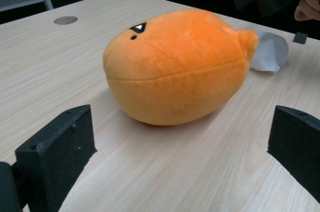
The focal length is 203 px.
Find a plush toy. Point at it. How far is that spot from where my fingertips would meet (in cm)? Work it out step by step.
Where the fingertips would meet: at (180, 114), depth ≈ 11.4 cm
Plush toy: at (175, 73), depth ≈ 16.7 cm
Ahead = object depth − fingertip depth = 16.7 − 11.4 = 5.3 cm
Right of the fingertips ≈ 0.1 cm
Down from the fingertips ≈ -3.0 cm
Straight-line distance = √(ahead² + right² + down²) = √(5.3² + 0.1² + (-3.0)²) = 6.1 cm
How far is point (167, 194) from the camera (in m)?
0.174
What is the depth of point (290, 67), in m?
0.321
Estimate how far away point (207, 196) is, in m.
0.173
